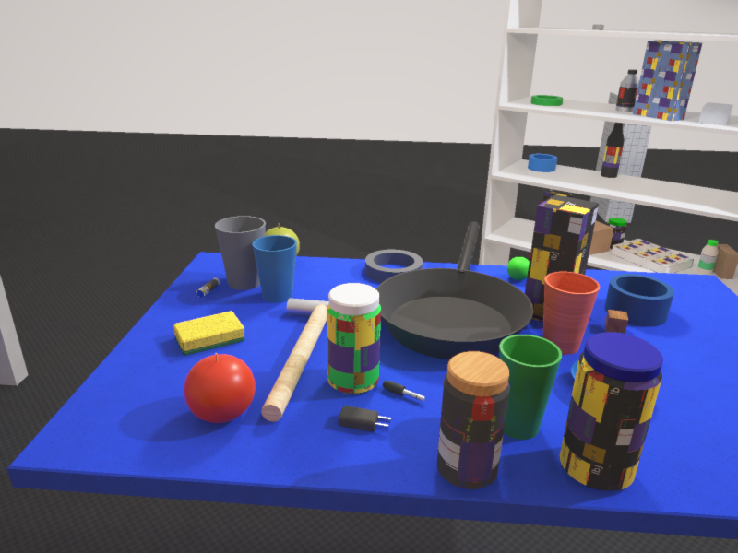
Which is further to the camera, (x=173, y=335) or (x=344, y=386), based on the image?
(x=173, y=335)

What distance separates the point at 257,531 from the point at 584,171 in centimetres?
175.2

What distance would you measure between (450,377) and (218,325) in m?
0.411

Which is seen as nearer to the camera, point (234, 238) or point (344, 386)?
point (344, 386)

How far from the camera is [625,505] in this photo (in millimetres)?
575

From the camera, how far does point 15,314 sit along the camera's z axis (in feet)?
7.304

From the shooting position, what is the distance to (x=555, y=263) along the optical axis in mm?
864

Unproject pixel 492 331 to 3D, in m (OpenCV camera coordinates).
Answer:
(0.186, 0.083, 0.875)

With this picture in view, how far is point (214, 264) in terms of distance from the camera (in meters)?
1.095

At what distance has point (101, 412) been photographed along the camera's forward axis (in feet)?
2.273

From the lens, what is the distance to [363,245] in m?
2.931

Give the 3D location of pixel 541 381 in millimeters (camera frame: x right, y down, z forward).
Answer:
(184, 112, 618)

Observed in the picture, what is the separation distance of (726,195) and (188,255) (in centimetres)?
224.6

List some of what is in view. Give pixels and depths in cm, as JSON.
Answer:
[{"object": "hammer", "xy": [297, 357], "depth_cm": 76.3}, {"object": "cup", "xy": [528, 382], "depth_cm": 61.9}, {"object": "battery", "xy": [208, 288], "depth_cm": 97.6}]

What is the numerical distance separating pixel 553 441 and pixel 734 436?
21.5cm

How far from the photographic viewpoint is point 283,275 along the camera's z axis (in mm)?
933

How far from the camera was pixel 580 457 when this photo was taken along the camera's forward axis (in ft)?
1.920

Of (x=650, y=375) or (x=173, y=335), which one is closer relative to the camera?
(x=650, y=375)
